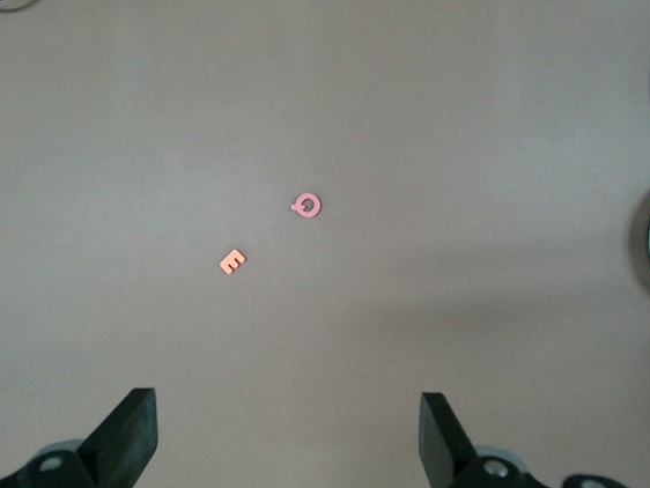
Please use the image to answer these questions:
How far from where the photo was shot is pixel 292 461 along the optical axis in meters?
0.630

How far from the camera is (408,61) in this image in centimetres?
60.6

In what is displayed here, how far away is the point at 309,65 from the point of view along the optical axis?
607 mm

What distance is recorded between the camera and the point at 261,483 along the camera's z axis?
63.2cm

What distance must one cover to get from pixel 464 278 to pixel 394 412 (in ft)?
0.690

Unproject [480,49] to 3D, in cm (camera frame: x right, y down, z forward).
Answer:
(21.0, -26.3, 60.5)

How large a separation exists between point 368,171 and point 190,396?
0.400m

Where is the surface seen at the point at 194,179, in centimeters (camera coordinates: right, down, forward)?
(-17.9, -8.9, 61.4)

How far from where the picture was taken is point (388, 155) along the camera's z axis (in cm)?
61.1

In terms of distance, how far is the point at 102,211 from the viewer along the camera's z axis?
617mm

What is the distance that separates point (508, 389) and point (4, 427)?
0.719 meters

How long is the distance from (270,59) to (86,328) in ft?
1.494

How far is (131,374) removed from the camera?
0.626 metres

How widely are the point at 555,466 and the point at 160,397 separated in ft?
1.853

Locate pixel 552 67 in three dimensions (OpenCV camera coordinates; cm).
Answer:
(30.7, -23.8, 60.6)

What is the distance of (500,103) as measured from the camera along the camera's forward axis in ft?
1.994

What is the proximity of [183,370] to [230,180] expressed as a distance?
27.4 centimetres

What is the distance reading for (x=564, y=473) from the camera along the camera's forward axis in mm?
628
